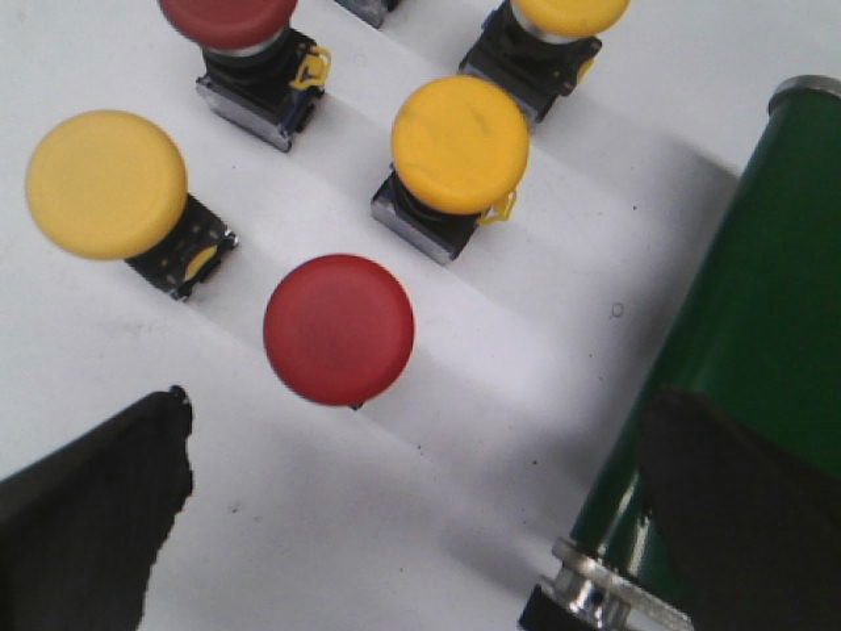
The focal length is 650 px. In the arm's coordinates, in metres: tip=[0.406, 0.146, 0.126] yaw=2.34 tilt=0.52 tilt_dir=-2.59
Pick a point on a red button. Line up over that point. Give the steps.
Red button: pixel (339, 321)
Spot straight below the gripper: (369, 427)
Offset right in the image ≈ -0.014 m
Offset up in the image ≈ 0.032 m
Image right, in the arm's axes = (cos(yaw), sin(yaw)) = (cos(2.34), sin(2.34)) = (-0.696, 0.718)
Image up, in the arm's axes = (-sin(yaw), cos(yaw)) = (-0.718, -0.696)
Move = offset right · image right + offset up · image up = -0.014 · (-0.696, 0.718) + 0.032 · (-0.718, -0.696) = (-0.013, -0.032) m
Target = tip + move = (0.406, 0.146) + (-0.013, -0.032) = (0.393, 0.114) m
Distance to move = √((-0.013)² + (-0.032)²) = 0.035 m
Lined up before moving (within 0.02 m)? 0.035 ≥ 0.02, so no
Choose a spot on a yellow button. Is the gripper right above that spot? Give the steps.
Yellow button: pixel (107, 180)
Spot straight below the gripper: (369, 427)
Offset right in the image ≈ -0.073 m
Offset up in the image ≈ 0.064 m
Image right, in the arm's axes = (cos(yaw), sin(yaw)) = (cos(2.34), sin(2.34)) = (-0.696, 0.718)
Image up, in the arm's axes = (-sin(yaw), cos(yaw)) = (-0.718, -0.696)
Move = offset right · image right + offset up · image up = -0.073 · (-0.696, 0.718) + 0.064 · (-0.718, -0.696) = (0.005, -0.097) m
Target = tip + move = (0.406, 0.146) + (0.005, -0.097) = (0.411, 0.049) m
Distance to move = √(0.005² + (-0.097)²) = 0.097 m
Lined up (within 0.02 m)? 0.097 ≥ 0.02, so no
